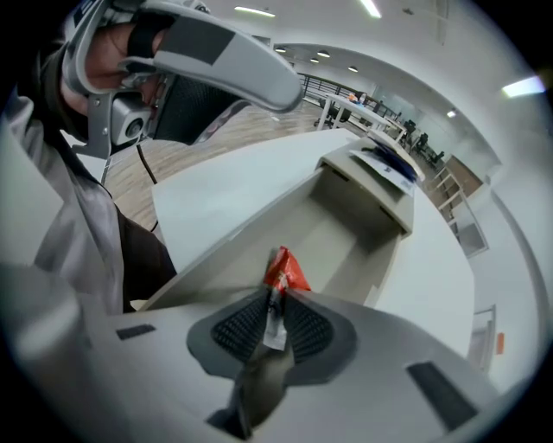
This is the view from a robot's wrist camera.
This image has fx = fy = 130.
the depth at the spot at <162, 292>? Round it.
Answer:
About 6 centimeters
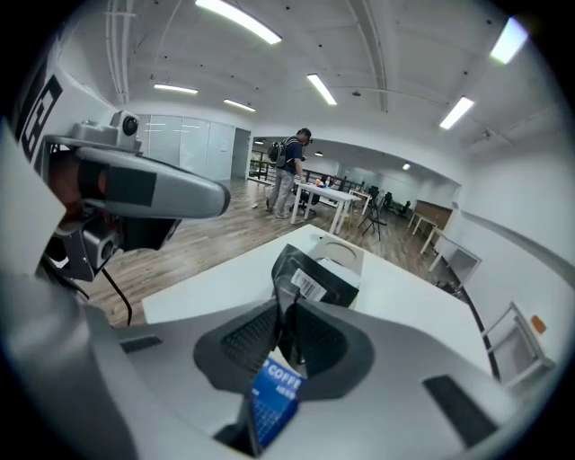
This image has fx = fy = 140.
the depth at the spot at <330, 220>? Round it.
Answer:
About 304 centimeters
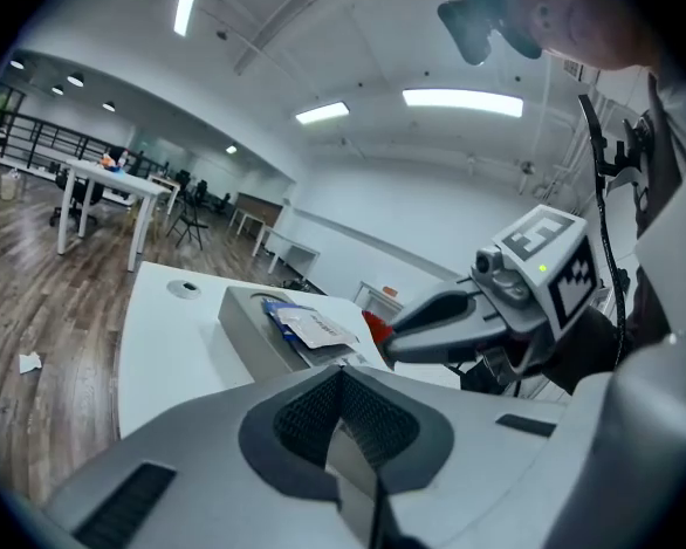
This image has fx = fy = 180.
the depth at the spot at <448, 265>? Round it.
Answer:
About 232 centimeters
